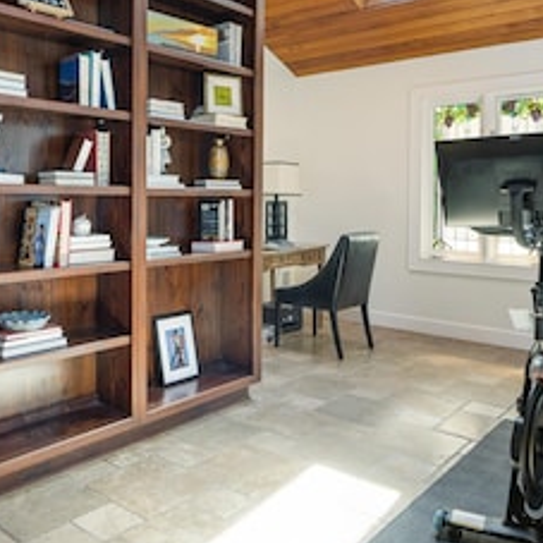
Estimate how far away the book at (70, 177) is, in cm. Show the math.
Edge pixels: (37, 177), (96, 179)
True size ~ 24.0 cm
Size in the image = sqrt((96 - 37)**2 + (179 - 177)**2) = 59 px
Focal length ~ 600 px
Distance = focal length * true size / size in the image = 600 * 24.0 / 59 = 244.1 cm
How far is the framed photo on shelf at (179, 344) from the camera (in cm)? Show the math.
Edge pixels: (171, 313), (180, 384)
True size ~ 36.1 cm
Size in the image = sqrt((180 - 171)**2 + (384 - 313)**2) = 72 px
Distance = focal length * true size / size in the image = 600 * 36.1 / 72 = 300.8 cm
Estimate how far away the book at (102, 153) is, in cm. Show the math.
Edge pixels: (102, 127), (103, 186)
True size ~ 25.9 cm
Size in the image = sqrt((103 - 102)**2 + (186 - 127)**2) = 59 px
Distance = focal length * true size / size in the image = 600 * 25.9 / 59 = 263.4 cm
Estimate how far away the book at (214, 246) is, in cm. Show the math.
Edge pixels: (190, 247), (244, 246)
True size ~ 27.8 cm
Size in the image = sqrt((244 - 190)**2 + (247 - 246)**2) = 54 px
Distance = focal length * true size / size in the image = 600 * 27.8 / 54 = 308.9 cm
